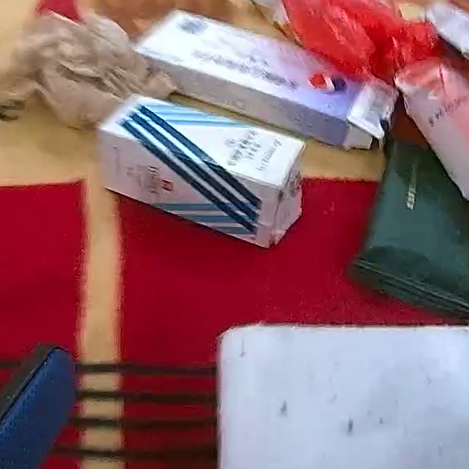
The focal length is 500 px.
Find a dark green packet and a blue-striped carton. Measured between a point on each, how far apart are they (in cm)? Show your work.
Dark green packet: pixel (419, 235), depth ~ 18.3 cm
Blue-striped carton: pixel (197, 171), depth ~ 16.7 cm
Offset across the image ~ 8.3 cm
Depth offset = 18.3 - 16.7 = 1.6 cm
Straight-line distance = sqrt(offset across the image**2 + depth offset**2) = sqrt(8.3**2 + 1.6**2) = 8.5 cm
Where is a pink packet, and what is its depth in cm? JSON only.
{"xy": [465, 133], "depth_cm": 19.5}
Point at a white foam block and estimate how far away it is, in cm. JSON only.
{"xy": [367, 429], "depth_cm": 10.8}
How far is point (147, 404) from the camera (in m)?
0.136
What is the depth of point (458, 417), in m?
0.112
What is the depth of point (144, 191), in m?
0.181
